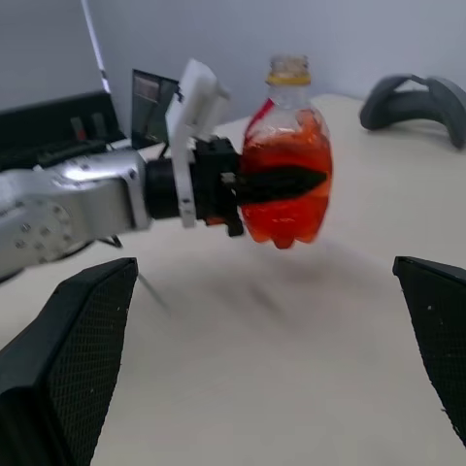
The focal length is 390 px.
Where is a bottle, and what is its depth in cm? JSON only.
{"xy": [287, 131], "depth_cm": 27.4}
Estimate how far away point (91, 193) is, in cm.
27.0
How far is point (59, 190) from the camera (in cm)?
26.2
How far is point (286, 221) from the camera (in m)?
0.309
